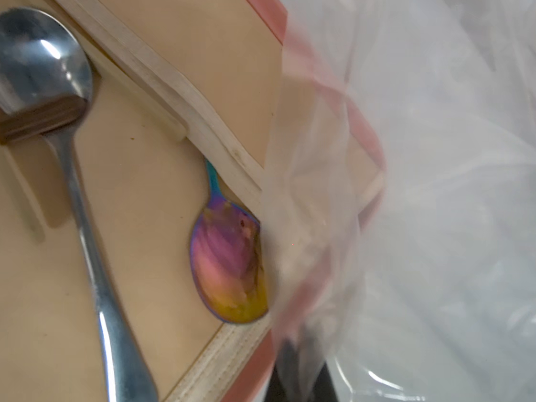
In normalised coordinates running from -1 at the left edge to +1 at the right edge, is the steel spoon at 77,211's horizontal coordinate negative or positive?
negative
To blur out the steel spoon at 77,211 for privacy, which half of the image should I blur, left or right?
left
